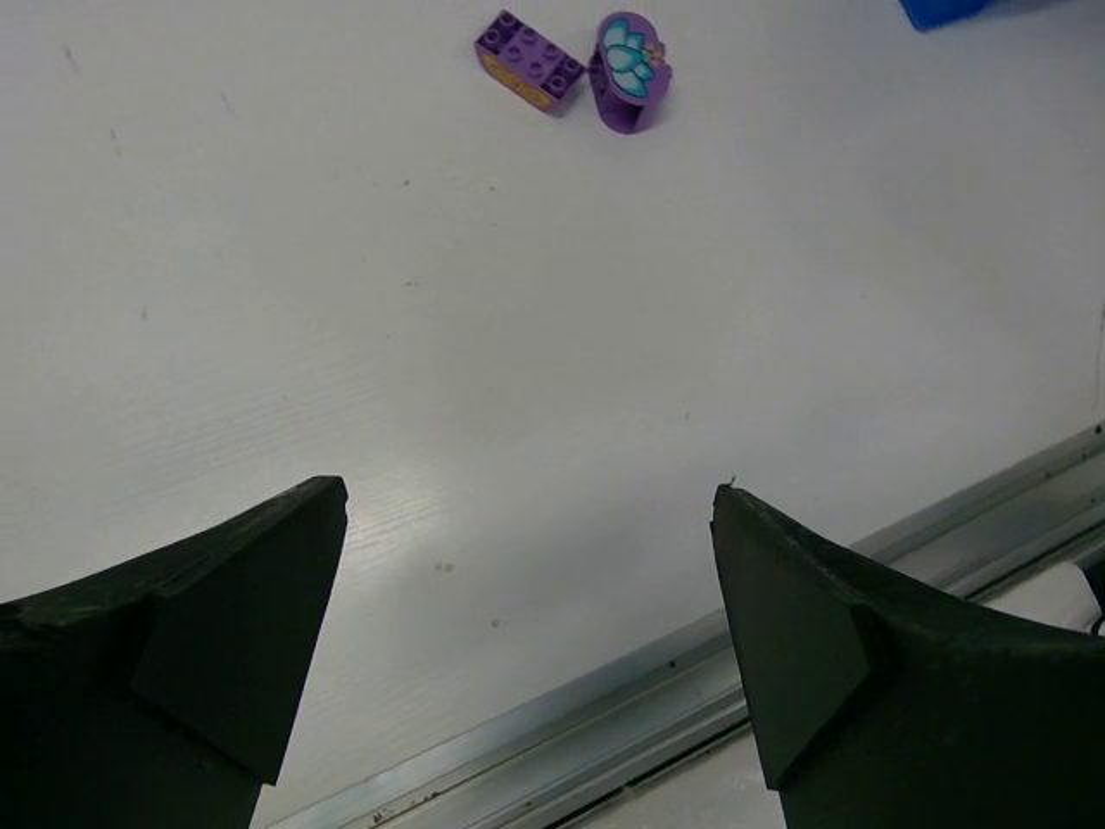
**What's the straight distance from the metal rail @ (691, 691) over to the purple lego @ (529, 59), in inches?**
14.9

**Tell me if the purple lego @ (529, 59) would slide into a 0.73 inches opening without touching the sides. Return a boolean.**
False

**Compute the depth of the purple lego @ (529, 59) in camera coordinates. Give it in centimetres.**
40.3

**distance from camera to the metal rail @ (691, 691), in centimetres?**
37.4

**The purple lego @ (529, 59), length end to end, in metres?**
0.064

